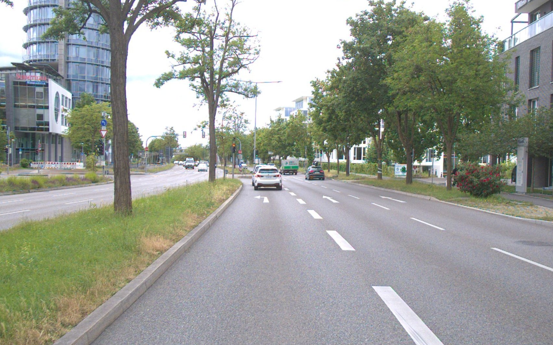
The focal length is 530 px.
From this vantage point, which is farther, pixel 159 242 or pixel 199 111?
pixel 199 111

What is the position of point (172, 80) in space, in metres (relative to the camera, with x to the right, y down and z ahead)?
(-6.87, -5.80, 34.91)

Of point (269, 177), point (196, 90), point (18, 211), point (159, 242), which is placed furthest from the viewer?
point (196, 90)

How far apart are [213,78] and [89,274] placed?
28.0 m

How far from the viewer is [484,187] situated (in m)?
23.2

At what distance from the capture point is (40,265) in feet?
23.0

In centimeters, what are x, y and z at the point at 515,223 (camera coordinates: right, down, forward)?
(682, 137, 1485)

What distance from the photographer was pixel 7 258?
297 inches

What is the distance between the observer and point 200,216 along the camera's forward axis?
14.8 metres

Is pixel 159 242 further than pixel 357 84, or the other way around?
pixel 357 84

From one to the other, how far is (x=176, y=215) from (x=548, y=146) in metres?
25.2

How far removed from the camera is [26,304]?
4.70 metres

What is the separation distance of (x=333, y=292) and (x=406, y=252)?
3.53m

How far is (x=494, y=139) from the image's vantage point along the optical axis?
3619 centimetres

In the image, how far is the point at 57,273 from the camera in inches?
249

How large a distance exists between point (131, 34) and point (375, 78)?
25279mm

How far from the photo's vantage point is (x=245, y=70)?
108 feet

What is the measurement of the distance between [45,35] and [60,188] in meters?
22.5

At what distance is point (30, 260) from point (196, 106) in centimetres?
2751

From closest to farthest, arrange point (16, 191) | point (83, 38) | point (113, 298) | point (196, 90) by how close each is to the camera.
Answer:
point (113, 298), point (83, 38), point (16, 191), point (196, 90)

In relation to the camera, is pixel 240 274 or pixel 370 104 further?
pixel 370 104

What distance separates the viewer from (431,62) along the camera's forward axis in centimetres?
2464

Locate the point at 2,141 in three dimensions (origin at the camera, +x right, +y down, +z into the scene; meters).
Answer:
(-38.71, -4.26, 75.28)
